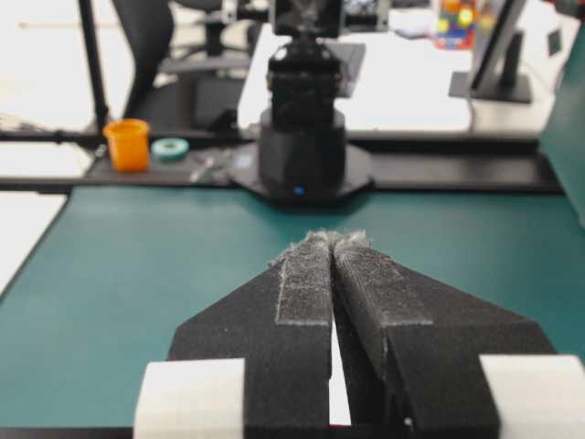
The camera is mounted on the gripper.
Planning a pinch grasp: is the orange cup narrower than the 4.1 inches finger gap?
Yes.
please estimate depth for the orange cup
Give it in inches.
~33.7 inches.
